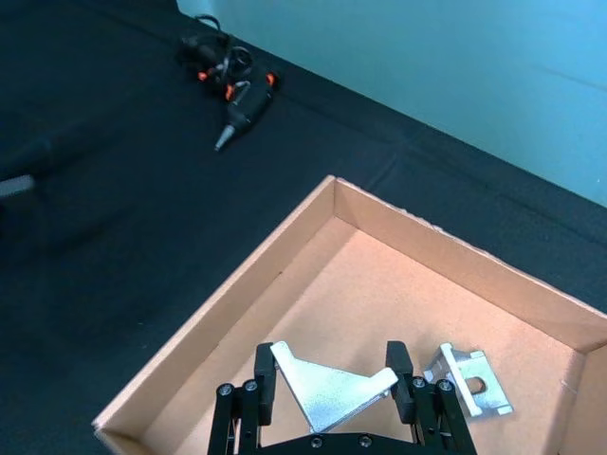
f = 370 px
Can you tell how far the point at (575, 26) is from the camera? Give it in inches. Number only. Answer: 18.0
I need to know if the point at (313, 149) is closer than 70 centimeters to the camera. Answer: yes
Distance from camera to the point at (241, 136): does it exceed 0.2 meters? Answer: yes
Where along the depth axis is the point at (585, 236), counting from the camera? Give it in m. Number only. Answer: 0.284
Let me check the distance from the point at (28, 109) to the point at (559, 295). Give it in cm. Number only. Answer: 48.7
